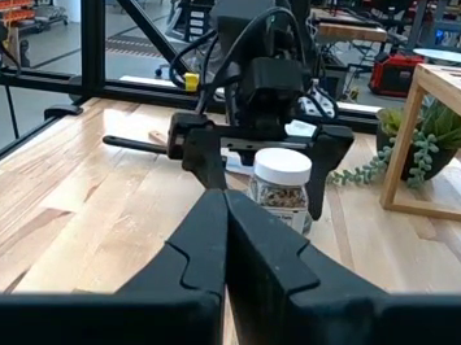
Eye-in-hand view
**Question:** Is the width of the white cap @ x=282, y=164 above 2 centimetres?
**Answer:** Yep

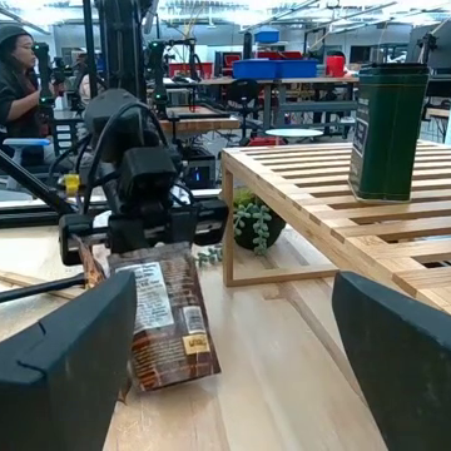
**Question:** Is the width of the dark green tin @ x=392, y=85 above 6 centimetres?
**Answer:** Nope

